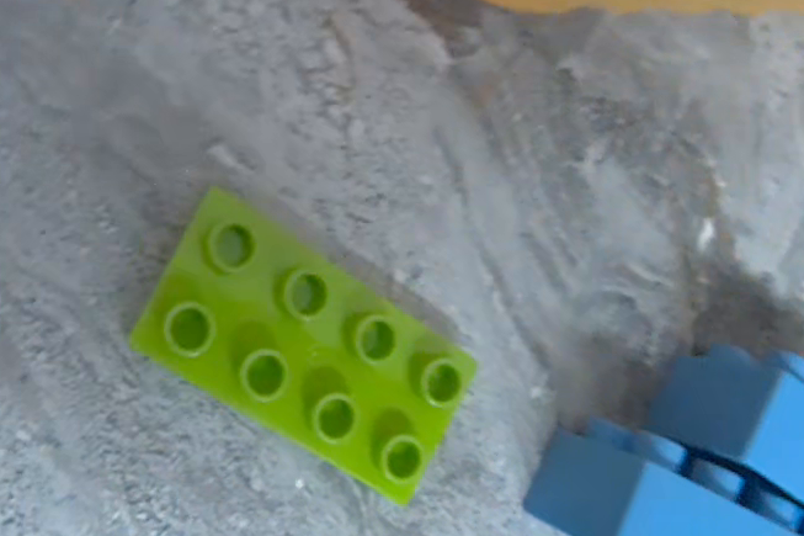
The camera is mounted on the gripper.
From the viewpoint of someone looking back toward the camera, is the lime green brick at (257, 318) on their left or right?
Right.
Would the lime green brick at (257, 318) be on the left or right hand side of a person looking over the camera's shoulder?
Left.
